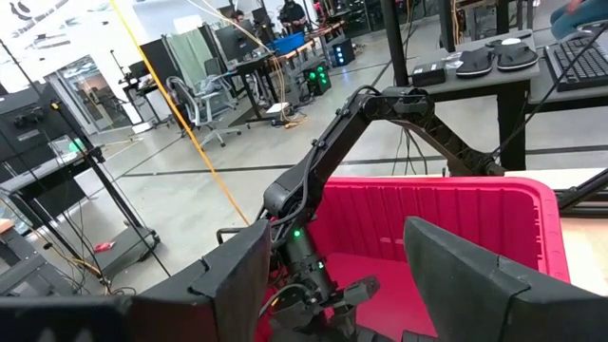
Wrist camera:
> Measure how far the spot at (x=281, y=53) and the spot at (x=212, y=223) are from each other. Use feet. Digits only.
11.1
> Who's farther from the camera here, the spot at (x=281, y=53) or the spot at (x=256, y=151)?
spot at (x=281, y=53)
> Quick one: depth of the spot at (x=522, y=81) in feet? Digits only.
3.2
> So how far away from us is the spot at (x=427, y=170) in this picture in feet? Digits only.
8.2
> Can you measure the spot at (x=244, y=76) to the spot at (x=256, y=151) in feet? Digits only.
4.6
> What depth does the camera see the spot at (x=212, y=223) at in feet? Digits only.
9.4
